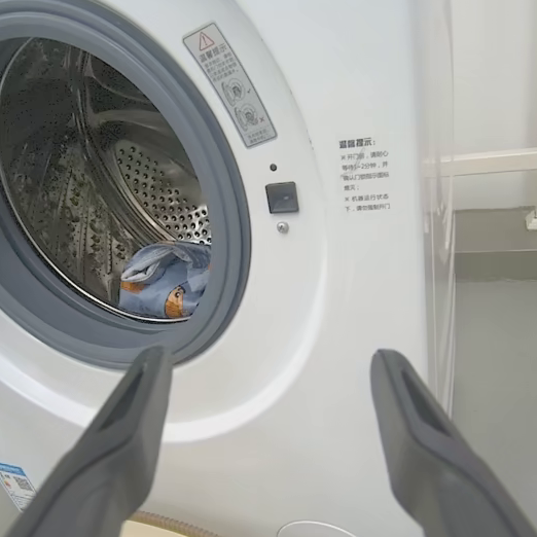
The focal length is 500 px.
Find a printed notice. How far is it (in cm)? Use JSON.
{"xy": [364, 156], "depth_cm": 30.1}
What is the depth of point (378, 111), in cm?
28.7
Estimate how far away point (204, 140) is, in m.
0.348
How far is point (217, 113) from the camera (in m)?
0.338
